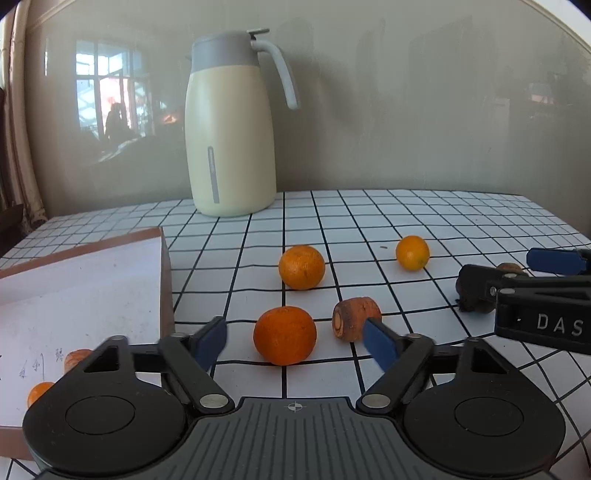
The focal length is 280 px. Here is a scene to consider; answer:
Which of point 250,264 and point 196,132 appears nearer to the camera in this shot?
point 250,264

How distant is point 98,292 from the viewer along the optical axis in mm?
228

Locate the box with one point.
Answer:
[167, 281]

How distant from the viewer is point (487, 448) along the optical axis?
37 millimetres

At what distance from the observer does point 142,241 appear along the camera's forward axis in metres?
0.254

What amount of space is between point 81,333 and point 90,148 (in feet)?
1.574

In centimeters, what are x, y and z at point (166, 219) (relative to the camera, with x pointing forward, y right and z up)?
(40.0, -20.2, 5.7)

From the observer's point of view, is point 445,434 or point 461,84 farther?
point 461,84

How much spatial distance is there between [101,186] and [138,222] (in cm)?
22.5

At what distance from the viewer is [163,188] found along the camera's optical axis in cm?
50.5

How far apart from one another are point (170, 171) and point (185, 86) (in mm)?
170

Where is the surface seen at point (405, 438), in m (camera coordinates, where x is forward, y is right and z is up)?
(0.047, 0.024, -0.040)

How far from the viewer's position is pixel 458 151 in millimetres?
480

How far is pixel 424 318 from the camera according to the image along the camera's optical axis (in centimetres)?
20.0

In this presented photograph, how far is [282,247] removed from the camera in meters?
0.309

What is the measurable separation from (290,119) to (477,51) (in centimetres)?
44.5

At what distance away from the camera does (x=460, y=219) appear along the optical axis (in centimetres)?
36.9

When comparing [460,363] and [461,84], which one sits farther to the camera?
[461,84]
